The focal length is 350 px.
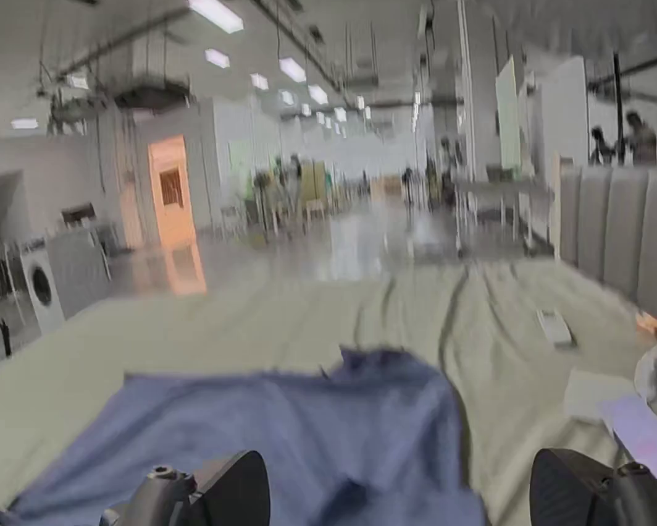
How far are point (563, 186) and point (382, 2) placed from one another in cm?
779.8

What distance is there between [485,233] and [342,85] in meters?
5.32

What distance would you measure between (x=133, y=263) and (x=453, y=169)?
6872 mm

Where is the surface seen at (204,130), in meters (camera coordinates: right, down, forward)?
(-2.875, -2.981, 7.413)

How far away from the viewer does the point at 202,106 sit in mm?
7326

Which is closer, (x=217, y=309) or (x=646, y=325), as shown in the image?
(x=646, y=325)

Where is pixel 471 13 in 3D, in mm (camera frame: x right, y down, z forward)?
(2274, -4598, 4964)

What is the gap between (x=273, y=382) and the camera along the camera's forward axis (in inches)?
23.44

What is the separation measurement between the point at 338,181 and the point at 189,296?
270.35 inches

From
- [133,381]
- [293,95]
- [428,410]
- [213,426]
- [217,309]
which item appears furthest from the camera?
[293,95]

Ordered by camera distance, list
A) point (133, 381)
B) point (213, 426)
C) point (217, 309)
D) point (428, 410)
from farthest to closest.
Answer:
1. point (217, 309)
2. point (133, 381)
3. point (213, 426)
4. point (428, 410)

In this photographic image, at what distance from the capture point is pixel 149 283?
14.181 ft

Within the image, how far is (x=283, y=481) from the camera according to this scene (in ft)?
1.22

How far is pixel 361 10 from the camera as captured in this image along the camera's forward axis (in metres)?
6.80

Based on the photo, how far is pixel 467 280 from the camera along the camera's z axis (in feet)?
3.27

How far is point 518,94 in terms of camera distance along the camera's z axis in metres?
3.40

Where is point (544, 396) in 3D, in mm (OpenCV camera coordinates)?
(321, 200, 430)

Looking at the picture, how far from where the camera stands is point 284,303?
104.0 cm

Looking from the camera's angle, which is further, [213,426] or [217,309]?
[217,309]

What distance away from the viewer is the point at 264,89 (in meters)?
7.49

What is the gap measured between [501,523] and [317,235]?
5444 mm

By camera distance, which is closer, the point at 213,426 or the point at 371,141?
the point at 213,426

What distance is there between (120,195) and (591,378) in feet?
28.88
